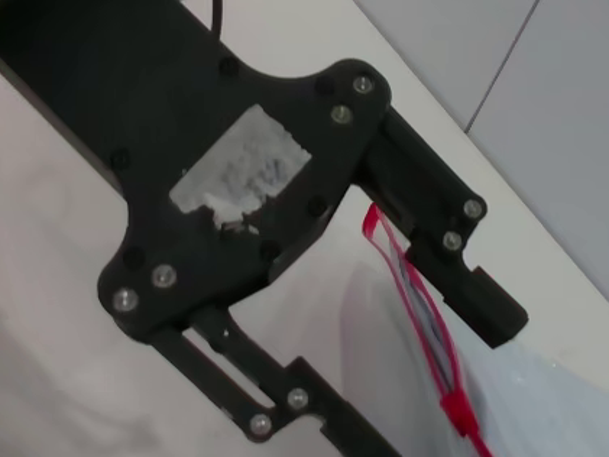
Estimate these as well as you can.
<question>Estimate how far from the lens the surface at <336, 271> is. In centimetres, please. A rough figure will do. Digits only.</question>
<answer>44</answer>
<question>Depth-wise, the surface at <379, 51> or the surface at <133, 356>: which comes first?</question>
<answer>surface at <133, 356></answer>
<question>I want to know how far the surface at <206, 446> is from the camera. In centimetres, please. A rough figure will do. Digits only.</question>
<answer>34</answer>
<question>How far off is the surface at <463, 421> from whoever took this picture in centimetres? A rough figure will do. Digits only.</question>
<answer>39</answer>
